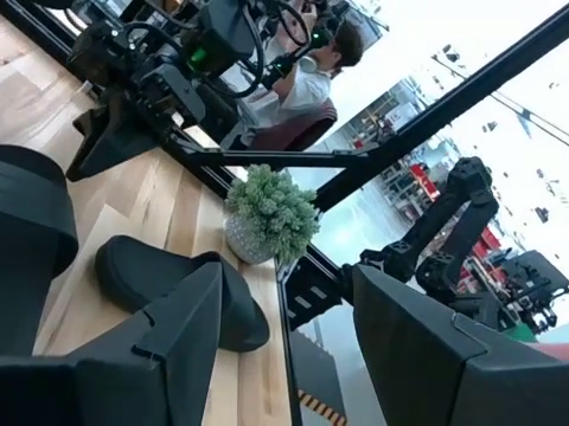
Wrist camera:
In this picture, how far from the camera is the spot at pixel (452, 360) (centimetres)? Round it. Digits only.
6
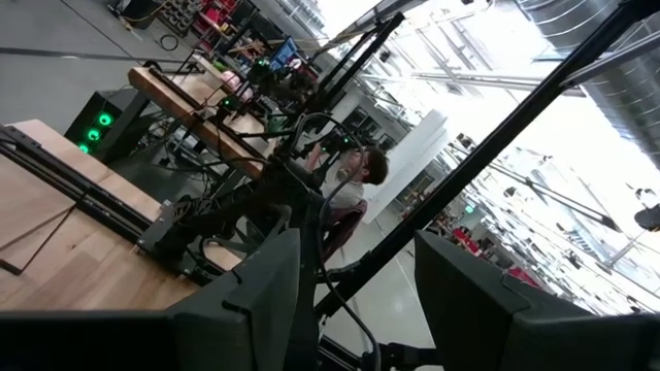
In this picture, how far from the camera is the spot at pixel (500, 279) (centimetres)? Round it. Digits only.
7
